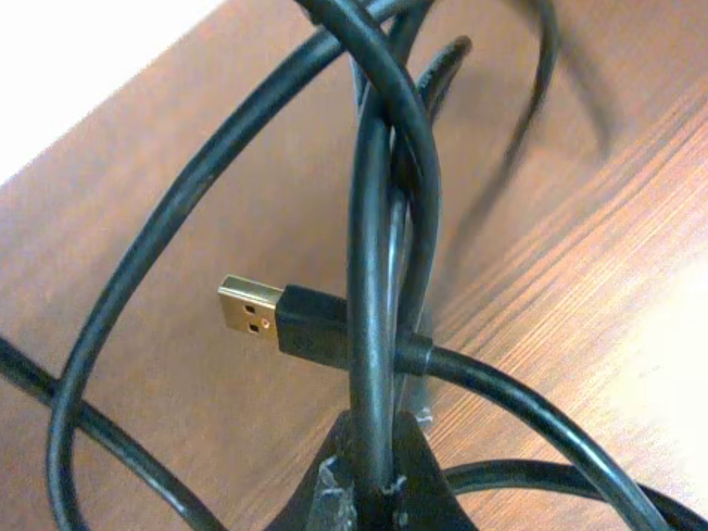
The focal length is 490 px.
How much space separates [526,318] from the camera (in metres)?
0.312

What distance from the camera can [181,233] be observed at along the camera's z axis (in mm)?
403

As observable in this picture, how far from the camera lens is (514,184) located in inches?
13.45

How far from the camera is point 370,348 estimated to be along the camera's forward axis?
7.7 cm

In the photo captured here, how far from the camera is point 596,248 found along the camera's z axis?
12.33 inches

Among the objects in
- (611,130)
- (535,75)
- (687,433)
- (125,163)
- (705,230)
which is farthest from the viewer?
(125,163)

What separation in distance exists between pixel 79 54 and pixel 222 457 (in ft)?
1.232

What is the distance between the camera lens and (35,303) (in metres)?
0.420

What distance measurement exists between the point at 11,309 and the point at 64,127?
17.6cm

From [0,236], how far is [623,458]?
52.7 centimetres

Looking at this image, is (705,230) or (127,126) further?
(127,126)

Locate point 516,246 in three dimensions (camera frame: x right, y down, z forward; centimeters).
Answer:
(11.2, -1.3, 32.8)

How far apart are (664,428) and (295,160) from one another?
0.318 m

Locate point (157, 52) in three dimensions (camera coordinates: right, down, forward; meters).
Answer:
(-0.187, -0.203, 0.474)

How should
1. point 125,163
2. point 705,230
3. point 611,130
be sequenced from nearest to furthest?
1. point 705,230
2. point 611,130
3. point 125,163

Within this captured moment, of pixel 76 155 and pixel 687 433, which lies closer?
pixel 687 433

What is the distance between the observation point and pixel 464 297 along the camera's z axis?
1.074 feet

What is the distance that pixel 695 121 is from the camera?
32.0 cm

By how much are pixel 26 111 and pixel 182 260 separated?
0.217 meters

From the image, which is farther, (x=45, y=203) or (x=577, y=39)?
(x=45, y=203)

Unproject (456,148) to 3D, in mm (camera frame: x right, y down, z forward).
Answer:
(78, -89, 362)

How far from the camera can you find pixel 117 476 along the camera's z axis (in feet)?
1.168

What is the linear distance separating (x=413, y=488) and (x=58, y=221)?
46.7 centimetres
